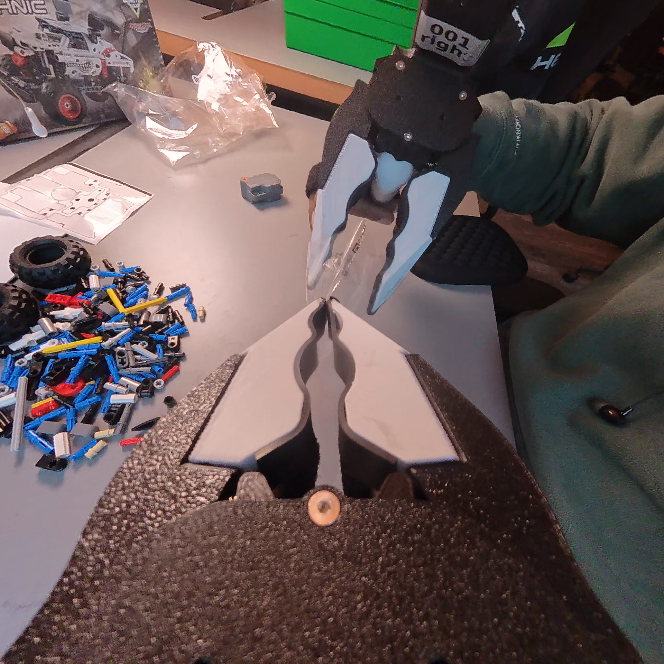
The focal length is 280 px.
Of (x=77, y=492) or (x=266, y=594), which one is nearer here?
(x=266, y=594)

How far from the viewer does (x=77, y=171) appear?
34.8cm

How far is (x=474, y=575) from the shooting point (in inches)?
1.73

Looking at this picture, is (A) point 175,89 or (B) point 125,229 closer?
(B) point 125,229

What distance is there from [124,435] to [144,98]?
0.452 meters

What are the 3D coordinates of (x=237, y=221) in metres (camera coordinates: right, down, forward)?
(-0.121, -0.141, 0.357)

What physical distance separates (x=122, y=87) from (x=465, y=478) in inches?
22.97

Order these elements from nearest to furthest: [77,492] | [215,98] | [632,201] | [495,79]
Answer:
[77,492]
[632,201]
[215,98]
[495,79]

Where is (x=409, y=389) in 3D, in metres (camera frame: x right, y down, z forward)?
(0.023, 0.017, 0.084)

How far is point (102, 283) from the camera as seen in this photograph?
10.85 inches

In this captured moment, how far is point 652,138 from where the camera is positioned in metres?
0.266

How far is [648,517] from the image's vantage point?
0.178m

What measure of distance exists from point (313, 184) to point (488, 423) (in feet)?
0.656

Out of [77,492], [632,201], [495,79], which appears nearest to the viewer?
[77,492]

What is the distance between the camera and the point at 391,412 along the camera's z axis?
0.251 feet

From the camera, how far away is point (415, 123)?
0.178 meters

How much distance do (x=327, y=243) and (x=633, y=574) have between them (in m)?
0.289

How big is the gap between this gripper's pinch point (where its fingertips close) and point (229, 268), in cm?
20.5

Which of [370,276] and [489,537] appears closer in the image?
[489,537]

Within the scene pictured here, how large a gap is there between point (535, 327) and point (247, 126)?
50.3cm

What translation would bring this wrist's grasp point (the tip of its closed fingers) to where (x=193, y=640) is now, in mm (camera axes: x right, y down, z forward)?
(-19, 56, -115)

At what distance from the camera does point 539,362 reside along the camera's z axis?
26.7 centimetres

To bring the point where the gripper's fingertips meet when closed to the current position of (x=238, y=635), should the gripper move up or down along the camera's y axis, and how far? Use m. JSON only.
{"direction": "down", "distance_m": 0.056}

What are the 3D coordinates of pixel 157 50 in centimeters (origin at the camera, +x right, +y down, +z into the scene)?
(-26.7, -43.2, 42.7)

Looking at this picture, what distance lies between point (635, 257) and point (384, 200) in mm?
250

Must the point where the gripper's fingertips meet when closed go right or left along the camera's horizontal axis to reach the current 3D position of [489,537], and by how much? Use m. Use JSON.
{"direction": "right", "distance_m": 0.027}

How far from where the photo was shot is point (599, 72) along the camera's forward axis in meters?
2.593
